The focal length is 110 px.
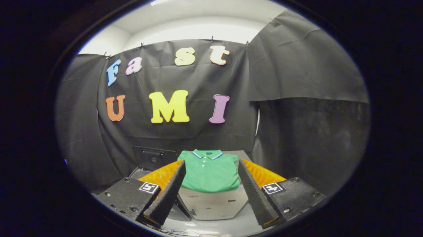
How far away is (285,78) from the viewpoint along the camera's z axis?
0.441 metres

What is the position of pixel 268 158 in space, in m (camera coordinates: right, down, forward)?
(0.454, 0.379, 0.761)

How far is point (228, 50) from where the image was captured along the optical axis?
81.0 cm

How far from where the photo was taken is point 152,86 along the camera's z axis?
2.566 feet

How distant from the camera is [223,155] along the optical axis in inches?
21.19

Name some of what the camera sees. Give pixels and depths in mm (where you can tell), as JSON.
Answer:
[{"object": "small square marker", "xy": [148, 188], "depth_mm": 57}, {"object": "green polo shirt", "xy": [209, 171], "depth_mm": 382}, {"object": "bright white ceiling", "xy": [198, 26]}]

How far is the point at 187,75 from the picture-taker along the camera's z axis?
822mm

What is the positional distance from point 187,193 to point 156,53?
4.114 feet

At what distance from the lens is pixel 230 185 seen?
12.11 inches

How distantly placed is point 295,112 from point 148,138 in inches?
46.92

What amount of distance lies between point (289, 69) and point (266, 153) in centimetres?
76.5

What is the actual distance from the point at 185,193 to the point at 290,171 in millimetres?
650

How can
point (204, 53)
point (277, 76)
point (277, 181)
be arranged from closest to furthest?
point (277, 181), point (277, 76), point (204, 53)

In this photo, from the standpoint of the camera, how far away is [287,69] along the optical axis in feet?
1.321

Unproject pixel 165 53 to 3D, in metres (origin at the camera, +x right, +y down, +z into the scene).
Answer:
(-0.471, -0.722, 0.734)

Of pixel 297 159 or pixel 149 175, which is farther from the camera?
pixel 297 159

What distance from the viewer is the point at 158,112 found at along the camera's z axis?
0.832 metres

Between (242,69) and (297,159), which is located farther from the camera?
(242,69)
